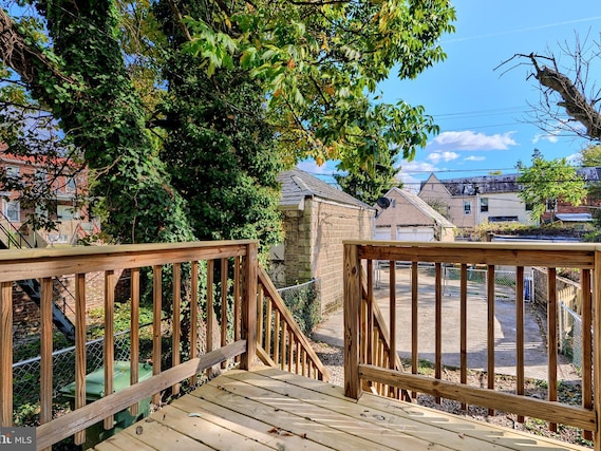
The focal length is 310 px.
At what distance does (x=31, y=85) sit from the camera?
327 cm

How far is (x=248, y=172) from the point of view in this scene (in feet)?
16.4

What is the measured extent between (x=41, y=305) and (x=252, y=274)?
1.42 m

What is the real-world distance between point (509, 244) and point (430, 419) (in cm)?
112

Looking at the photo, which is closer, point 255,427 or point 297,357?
point 255,427

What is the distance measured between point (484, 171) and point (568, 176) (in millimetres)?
5035

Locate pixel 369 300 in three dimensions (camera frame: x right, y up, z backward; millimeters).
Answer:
(508, -556, -2322)

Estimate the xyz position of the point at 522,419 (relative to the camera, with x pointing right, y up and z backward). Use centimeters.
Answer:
(120, -106, -170)

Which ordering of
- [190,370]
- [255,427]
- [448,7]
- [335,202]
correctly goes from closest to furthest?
[255,427] → [190,370] → [448,7] → [335,202]

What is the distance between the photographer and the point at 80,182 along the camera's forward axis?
4438 millimetres

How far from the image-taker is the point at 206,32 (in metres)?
2.52

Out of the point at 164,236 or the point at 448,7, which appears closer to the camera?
the point at 164,236

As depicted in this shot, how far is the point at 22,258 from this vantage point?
1311mm

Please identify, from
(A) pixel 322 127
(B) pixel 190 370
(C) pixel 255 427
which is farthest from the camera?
(A) pixel 322 127

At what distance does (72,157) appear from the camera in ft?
14.3

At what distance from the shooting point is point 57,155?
14.2 ft

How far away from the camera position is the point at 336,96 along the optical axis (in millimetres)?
3931

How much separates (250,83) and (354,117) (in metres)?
2.05

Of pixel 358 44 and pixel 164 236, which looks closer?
pixel 164 236

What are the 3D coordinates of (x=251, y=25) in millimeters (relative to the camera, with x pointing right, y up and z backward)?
(-468, 1919, -3010)

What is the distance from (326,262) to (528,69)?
6.51 metres

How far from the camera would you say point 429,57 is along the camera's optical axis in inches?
205

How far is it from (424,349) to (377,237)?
47.6 ft
